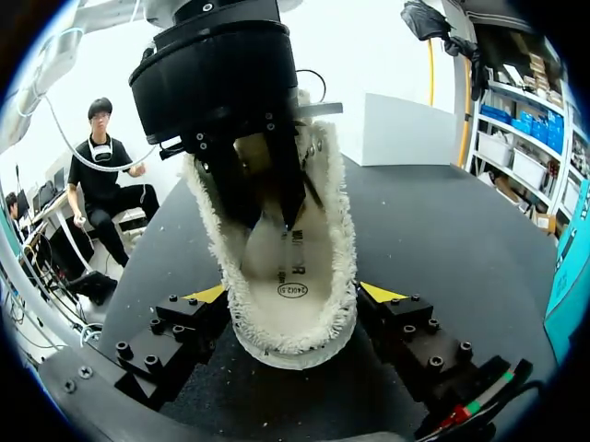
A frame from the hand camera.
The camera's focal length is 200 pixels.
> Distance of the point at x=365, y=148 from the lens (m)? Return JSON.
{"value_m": 0.330}
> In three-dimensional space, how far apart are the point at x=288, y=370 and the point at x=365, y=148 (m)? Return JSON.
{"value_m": 0.353}
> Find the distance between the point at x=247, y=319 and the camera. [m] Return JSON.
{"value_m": 0.084}
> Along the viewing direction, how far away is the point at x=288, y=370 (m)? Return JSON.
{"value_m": 0.087}
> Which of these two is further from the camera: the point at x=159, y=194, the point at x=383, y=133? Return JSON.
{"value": "point at x=159, y=194"}
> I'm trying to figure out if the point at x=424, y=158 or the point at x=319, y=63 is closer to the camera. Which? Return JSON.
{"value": "point at x=424, y=158"}
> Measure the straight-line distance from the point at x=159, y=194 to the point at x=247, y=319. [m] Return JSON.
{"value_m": 1.872}
